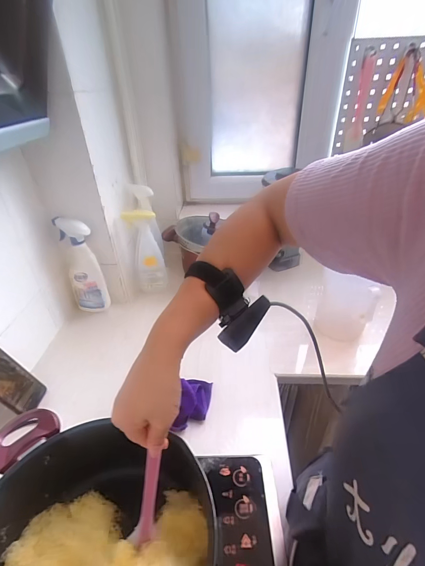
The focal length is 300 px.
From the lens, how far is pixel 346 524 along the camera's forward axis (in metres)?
0.246

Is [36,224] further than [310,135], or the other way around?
[310,135]

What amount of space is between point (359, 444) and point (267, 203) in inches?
10.13

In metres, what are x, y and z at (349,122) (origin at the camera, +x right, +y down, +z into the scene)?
(0.446, -0.523, 0.978)

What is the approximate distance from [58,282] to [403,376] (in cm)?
83.1

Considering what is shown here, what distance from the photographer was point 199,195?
126.8 centimetres

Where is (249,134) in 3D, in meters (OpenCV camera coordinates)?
(0.155, -0.622, 1.257)

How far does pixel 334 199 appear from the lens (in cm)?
26.1

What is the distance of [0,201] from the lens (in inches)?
25.97

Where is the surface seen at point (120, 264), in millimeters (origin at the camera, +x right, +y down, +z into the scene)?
(-268, -55, 876)

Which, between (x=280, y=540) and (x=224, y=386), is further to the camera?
(x=224, y=386)

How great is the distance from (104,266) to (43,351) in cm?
27.2

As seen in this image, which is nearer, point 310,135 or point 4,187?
point 4,187

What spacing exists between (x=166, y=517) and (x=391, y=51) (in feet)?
3.926

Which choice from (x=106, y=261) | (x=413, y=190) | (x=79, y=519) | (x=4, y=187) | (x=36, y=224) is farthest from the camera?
(x=106, y=261)

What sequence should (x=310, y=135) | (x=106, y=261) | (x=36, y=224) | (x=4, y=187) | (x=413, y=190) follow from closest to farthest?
(x=413, y=190), (x=4, y=187), (x=36, y=224), (x=106, y=261), (x=310, y=135)

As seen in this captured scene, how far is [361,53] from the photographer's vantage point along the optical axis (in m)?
0.853

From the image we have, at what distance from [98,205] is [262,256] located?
0.596 m

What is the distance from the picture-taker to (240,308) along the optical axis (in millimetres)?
345

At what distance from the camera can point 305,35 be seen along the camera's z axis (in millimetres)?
884

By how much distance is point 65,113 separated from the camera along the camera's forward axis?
0.661m

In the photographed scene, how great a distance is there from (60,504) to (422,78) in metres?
1.306

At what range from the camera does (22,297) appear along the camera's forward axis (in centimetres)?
75.5
